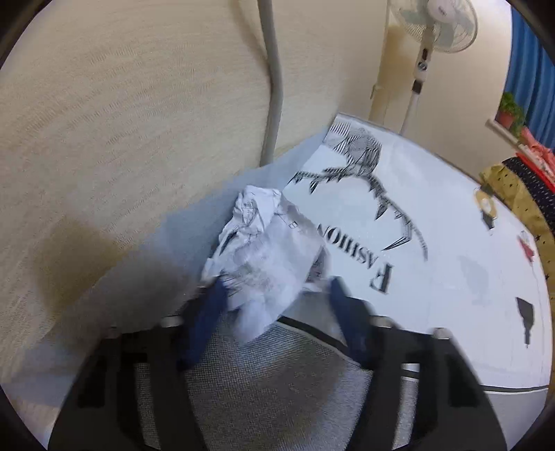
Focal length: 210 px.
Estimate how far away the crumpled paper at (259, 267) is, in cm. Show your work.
Real span ~ 5.8 cm
Edge pixels: (222, 229), (293, 301)
Span in pixels = sqrt((293 - 222)**2 + (301 - 229)**2) = 101 px
Distance = focal length * real span / span in pixels = 210 * 5.8 / 101 = 12.1 cm
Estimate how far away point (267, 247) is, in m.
0.118
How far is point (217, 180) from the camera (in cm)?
11.9
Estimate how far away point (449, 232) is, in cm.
18.1
